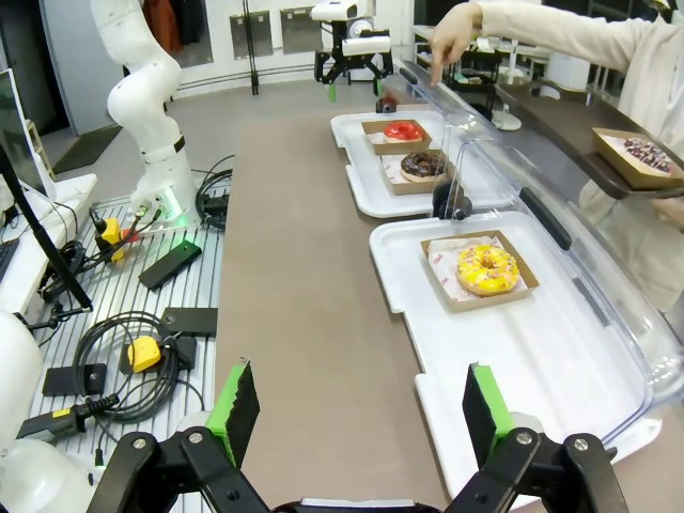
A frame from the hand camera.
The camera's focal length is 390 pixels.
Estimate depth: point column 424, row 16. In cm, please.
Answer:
Somewhere near 336.3 cm.
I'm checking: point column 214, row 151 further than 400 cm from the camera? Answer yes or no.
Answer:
No
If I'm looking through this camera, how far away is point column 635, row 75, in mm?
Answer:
Roughly 492 mm from the viewpoint.
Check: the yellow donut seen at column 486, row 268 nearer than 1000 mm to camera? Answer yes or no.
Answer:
Yes
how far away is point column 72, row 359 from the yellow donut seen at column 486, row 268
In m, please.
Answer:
Estimated: 0.783 m.
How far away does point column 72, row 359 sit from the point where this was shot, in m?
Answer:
That's 0.630 m.
